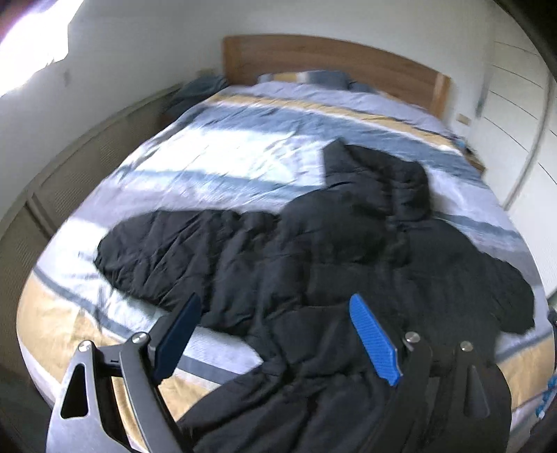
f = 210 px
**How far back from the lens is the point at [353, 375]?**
about 0.205 metres

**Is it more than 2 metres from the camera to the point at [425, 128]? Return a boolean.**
false

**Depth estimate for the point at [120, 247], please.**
about 0.301 metres

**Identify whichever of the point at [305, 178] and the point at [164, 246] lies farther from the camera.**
the point at [305, 178]

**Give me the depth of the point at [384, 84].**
about 1.187 metres

